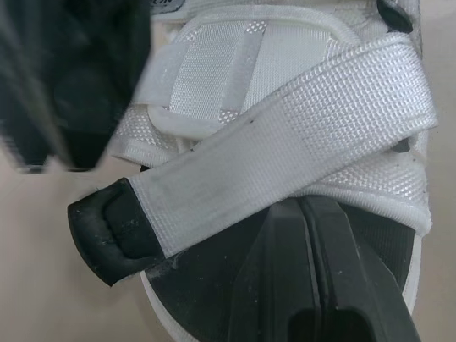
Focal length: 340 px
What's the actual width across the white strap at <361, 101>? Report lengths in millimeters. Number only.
22
